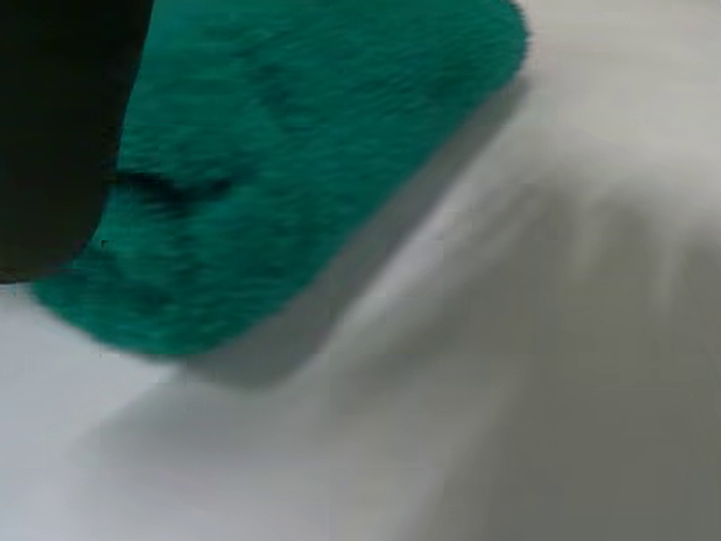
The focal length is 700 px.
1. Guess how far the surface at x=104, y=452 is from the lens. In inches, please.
approx. 5.5 in
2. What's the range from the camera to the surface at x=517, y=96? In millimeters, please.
approx. 283 mm
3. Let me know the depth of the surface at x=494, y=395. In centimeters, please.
approx. 14.7 cm
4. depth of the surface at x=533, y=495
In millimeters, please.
approx. 128 mm
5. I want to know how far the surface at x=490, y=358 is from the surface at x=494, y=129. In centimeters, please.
approx. 12.4 cm
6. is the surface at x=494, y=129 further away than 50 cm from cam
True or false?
false
